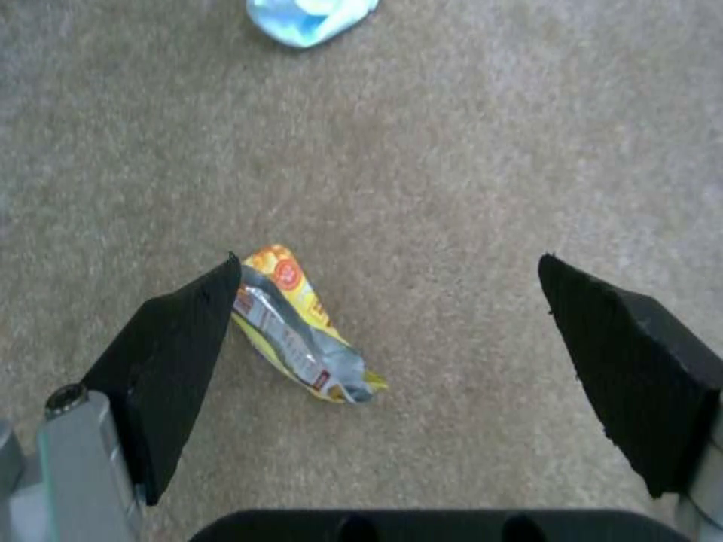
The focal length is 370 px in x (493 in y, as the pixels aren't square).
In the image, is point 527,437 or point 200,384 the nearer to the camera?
point 200,384

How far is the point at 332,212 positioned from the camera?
0.232m

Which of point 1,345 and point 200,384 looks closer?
point 200,384

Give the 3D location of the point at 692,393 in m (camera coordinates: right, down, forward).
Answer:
(0.065, 0.018, 0.071)

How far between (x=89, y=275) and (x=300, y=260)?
0.385 feet

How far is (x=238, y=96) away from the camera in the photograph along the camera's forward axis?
245 mm

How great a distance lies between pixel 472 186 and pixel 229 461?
0.197 meters

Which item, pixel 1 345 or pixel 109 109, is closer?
pixel 1 345

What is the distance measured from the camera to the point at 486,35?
0.289 meters

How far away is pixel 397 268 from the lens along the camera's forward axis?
0.227 meters

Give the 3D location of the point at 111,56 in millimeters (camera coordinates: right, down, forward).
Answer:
(-168, -108, 241)

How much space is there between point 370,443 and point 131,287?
0.489 ft

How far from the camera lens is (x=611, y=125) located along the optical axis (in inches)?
11.12

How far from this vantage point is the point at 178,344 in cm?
8.5

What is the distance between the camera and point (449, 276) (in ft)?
0.756

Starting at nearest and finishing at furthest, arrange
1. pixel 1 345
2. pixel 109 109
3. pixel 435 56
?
pixel 1 345
pixel 109 109
pixel 435 56

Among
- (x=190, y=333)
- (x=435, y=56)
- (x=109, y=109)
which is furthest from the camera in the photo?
(x=435, y=56)

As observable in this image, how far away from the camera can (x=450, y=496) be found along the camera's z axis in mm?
197

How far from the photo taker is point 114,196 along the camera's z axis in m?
0.216

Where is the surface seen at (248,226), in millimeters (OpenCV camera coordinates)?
(-69, -21, 222)

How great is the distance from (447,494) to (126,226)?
217mm

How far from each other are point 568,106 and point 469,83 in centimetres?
8.1

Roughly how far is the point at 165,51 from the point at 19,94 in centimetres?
8.7
